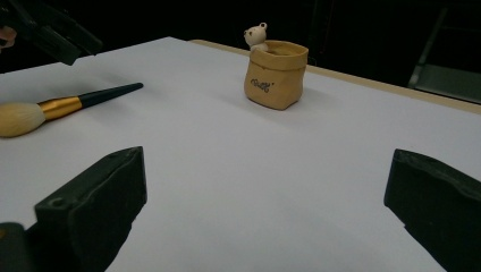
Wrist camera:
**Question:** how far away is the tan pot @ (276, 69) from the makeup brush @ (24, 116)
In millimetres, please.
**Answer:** A string stretched from the makeup brush @ (24, 116) to the tan pot @ (276, 69) would measure 308 millimetres.

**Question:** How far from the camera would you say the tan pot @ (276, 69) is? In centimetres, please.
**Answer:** Looking through the camera, the tan pot @ (276, 69) is about 31.6 centimetres away.

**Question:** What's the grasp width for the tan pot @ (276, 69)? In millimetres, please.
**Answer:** Width-wise, the tan pot @ (276, 69) comes in at 77 millimetres.

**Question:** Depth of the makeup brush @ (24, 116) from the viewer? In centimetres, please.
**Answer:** From where the picture was taken, the makeup brush @ (24, 116) is about 28.9 centimetres away.

